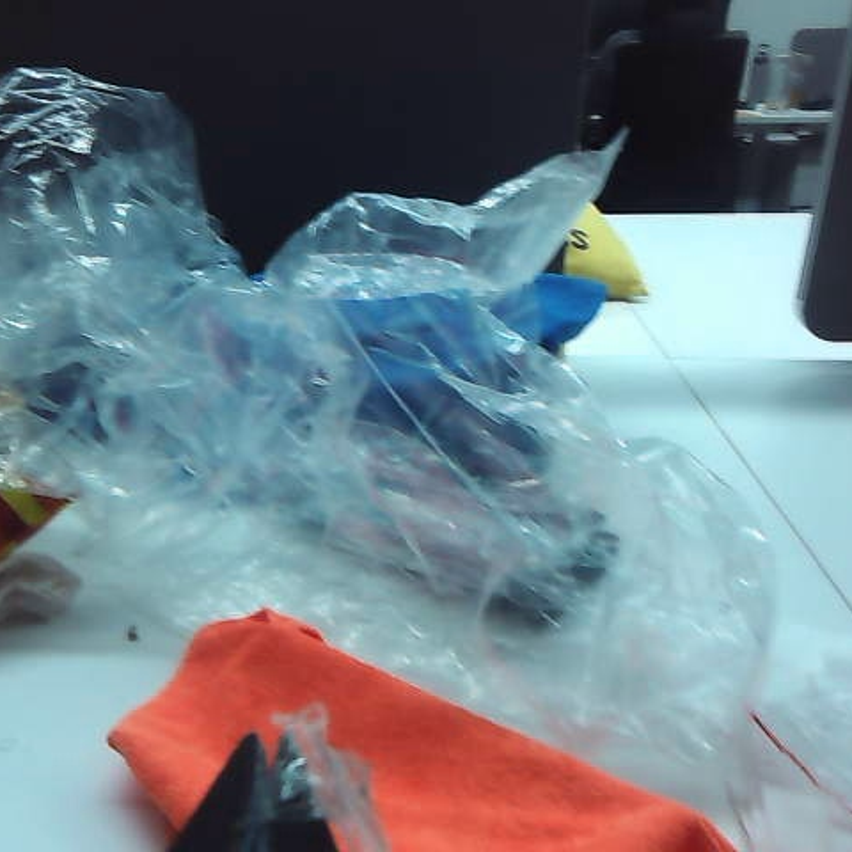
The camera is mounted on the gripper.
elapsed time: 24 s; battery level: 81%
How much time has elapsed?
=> 24 seconds have elapsed.
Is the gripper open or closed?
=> It looks closed or nearly closed.
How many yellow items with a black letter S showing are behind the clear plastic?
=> There is one.
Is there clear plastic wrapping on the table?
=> Yes, there is a large heap of clear plastic on the table.
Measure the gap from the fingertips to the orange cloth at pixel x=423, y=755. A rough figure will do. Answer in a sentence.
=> The gap from the gripper tips to the orange cloth at pixel x=423, y=755 is around 226 mm.
